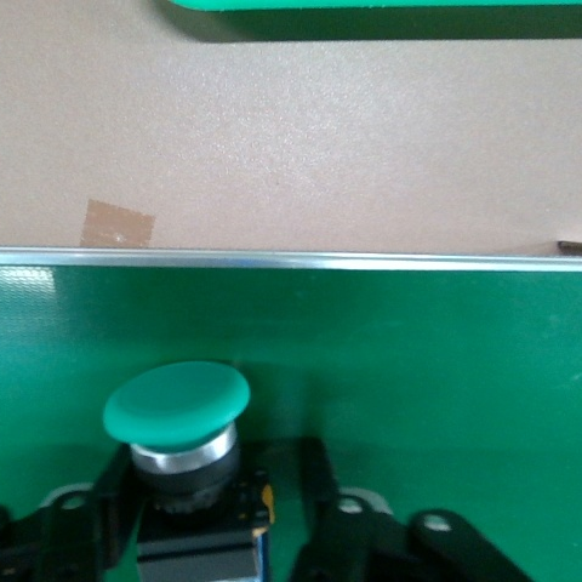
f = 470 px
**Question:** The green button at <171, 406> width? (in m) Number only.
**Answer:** 0.036

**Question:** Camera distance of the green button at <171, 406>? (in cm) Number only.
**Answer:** 12.0

